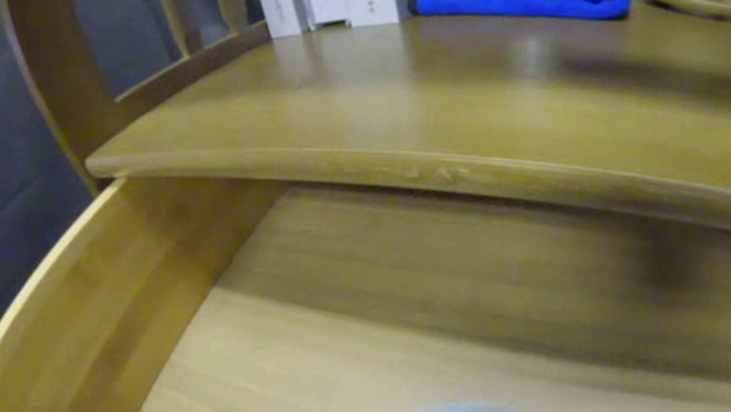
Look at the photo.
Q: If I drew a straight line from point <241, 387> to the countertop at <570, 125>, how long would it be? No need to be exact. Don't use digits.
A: twenty centimetres
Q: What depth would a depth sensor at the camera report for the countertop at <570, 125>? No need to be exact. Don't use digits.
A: eleven centimetres
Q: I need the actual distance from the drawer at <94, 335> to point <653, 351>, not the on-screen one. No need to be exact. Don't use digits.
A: twenty-eight centimetres
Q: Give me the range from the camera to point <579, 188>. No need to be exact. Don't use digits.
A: ten centimetres
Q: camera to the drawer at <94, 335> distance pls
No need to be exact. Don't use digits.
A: nineteen centimetres
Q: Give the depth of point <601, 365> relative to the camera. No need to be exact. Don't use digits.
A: seventeen centimetres
